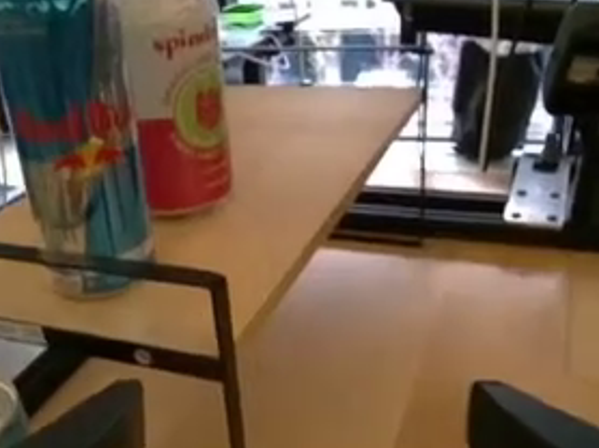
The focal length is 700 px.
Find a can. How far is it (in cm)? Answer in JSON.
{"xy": [48, 3], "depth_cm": 25.0}
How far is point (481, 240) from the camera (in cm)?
63.9
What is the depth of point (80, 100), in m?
0.271
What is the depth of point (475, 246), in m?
0.634
